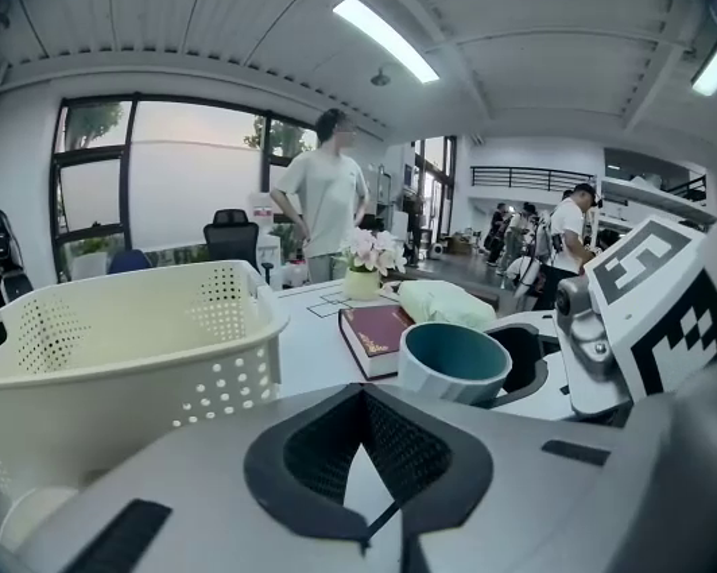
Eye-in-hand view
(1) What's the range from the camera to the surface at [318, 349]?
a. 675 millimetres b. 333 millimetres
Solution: b
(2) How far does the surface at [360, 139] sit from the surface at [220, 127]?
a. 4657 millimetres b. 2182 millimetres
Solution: b
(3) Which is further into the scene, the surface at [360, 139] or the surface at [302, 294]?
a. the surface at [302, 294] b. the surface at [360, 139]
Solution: b
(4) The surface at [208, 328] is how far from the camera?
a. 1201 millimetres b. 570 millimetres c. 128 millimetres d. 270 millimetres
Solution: d
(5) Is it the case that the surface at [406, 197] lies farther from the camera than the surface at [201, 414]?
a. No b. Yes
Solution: b
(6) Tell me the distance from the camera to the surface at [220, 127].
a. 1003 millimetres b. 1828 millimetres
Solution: b
